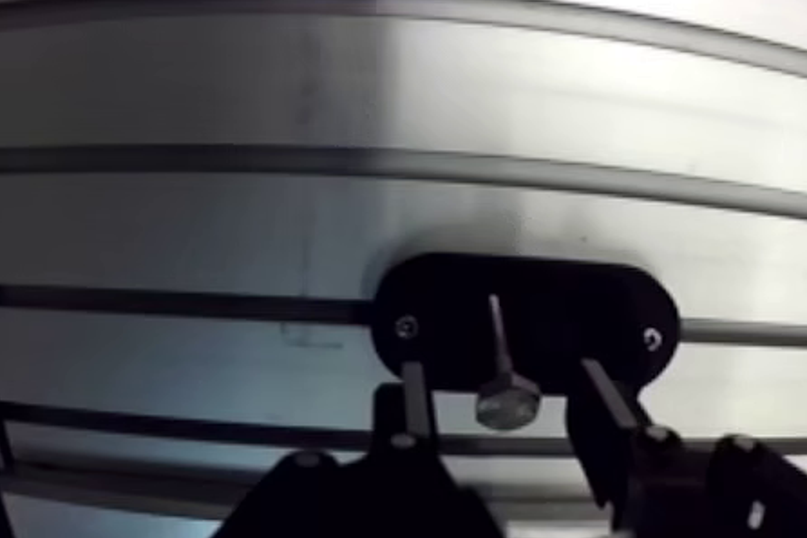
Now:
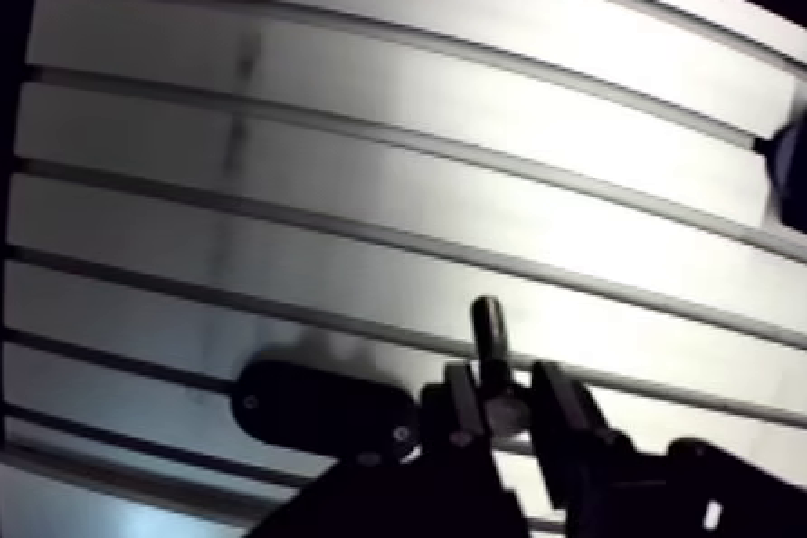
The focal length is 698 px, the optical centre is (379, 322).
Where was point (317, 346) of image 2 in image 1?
[504, 220]
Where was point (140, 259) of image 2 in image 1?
[177, 121]
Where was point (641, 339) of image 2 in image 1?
out of view
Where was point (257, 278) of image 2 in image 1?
[386, 114]
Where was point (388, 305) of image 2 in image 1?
[607, 133]
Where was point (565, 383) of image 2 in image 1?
on the gripper
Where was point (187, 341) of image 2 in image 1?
[277, 245]
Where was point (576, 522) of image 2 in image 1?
on the gripper
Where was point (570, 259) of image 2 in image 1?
out of view
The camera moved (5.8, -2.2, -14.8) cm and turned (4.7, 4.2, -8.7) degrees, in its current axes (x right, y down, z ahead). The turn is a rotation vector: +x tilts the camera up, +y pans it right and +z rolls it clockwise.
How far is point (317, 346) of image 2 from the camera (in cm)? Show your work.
Match in image 1: (504, 220)
Lens distortion: small
Corrected for the turn = (504, 220) rotated by (-4.7, -4.2, 8.7) degrees = (461, 294)
Disparity in x = 461 - 317 = 144 px
Pixels from centre = 461 - 379 = 82 px
Depth = (focal length · move right - pixels from centre · move ahead) / disparity = (698 · 5.8 - 82 · (-14.8)) / 144 = (4048.4 - (-1213.6)) / 144 = 5262 / 144 = 36.5 cm
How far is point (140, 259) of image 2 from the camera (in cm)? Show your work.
Match in image 1: (177, 121)
Lens distortion: too large to triangulate
Depth ≈ 35.1 cm
